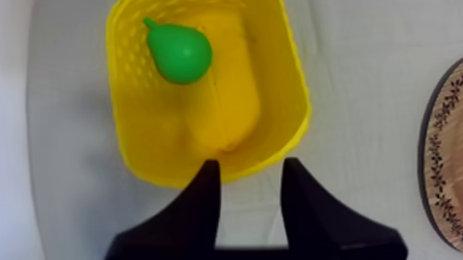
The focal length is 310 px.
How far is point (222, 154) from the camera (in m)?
0.377
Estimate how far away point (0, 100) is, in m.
0.376
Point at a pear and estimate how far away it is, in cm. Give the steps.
Pixel: (179, 54)
Endpoints: (149, 47), (210, 61)
Apparent size = sqrt((210 - 149)^2 + (61 - 47)^2) = 63 px
Real size: about 7.4 cm
Depth = focal length * real size / apparent size = 310 * 7.4 / 63 = 36.4 cm
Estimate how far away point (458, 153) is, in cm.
36.7
